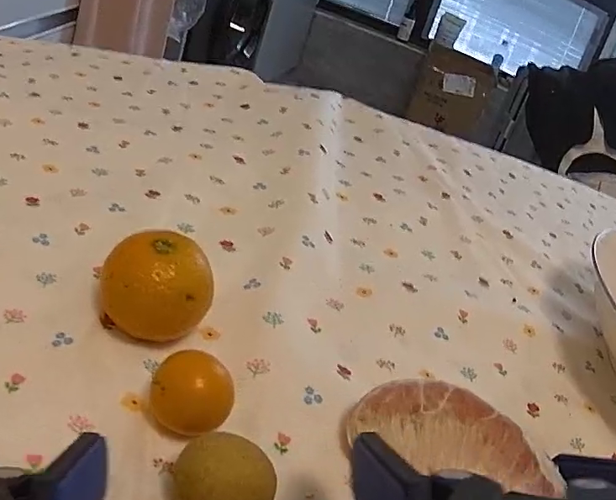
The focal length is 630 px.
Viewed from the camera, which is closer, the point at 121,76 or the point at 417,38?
the point at 121,76

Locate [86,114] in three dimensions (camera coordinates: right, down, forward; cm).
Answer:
(-12.6, -8.0, 33.9)

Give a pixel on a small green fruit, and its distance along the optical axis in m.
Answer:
(224, 479), 0.152 m

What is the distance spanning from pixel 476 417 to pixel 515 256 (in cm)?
18.5

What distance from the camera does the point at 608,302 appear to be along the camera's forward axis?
27.3cm

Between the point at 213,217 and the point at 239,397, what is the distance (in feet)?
0.367

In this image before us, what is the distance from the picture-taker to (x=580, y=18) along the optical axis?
8.166 feet

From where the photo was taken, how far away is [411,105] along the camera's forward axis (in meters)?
2.498

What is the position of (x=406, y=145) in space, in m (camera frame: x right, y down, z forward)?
(0.072, -0.076, 0.448)

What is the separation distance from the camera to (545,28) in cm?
256.9

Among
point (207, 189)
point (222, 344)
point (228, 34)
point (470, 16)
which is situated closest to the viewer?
point (222, 344)

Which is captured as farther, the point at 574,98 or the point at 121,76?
the point at 574,98

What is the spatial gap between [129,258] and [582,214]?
1.315 feet

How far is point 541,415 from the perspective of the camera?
0.247 meters

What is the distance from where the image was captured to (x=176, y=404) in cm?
17.5

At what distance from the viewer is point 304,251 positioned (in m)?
0.278

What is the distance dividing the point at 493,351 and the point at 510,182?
23.3 cm

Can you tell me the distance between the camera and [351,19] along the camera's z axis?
2740 mm
